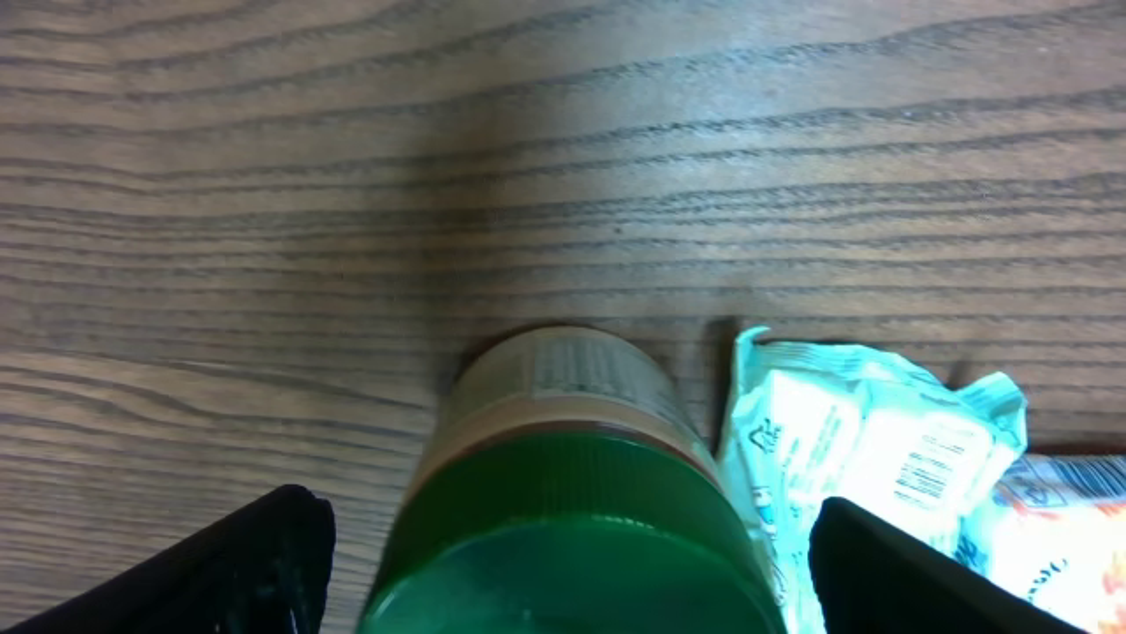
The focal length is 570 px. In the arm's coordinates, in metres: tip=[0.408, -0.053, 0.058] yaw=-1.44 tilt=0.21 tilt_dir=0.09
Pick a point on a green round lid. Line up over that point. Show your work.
Green round lid: pixel (569, 534)
Where the gripper would land: (559, 521)
Error right in the image ~ 0.001 m
Error up in the image ~ 0.012 m, ignoring height (the point only appears below the landing spot because of the viewpoint)
Image right, in the arm's axes = (cos(yaw), sin(yaw)) = (cos(-1.44), sin(-1.44)) = (0.130, -0.991)
Image up, in the arm's axes = (-sin(yaw), cos(yaw)) = (0.991, 0.130)
Move = error right * image right + error up * image up = 0.001 * (0.130, -0.991) + 0.012 * (0.991, 0.130) = (0.012, 0.001) m
Target = tip + move = (0.408, -0.053) + (0.012, 0.001) = (0.420, -0.052) m
Length of the move = sqrt(0.012**2 + 0.001**2) = 0.012 m
Lined up already (within 0.02 m)? 0.012 < 0.02, so yes
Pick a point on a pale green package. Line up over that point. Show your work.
Pale green package: pixel (850, 428)
Where the gripper would land: (559, 521)
Error right in the image ~ 0.070 m
Error up in the image ~ -0.003 m
Image right, in the arm's axes = (cos(yaw), sin(yaw)) = (cos(-1.44), sin(-1.44)) = (0.130, -0.991)
Image up, in the arm's axes = (-sin(yaw), cos(yaw)) = (0.991, 0.130)
Move = error right * image right + error up * image up = 0.070 * (0.130, -0.991) + (-0.003) * (0.991, 0.130) = (0.006, -0.070) m
Target = tip + move = (0.408, -0.053) + (0.006, -0.070) = (0.414, -0.123) m
Length of the move = sqrt(0.006**2 + (-0.070)**2) = 0.070 m
Lined up already (within 0.02 m)? 0.070 >= 0.02, so no
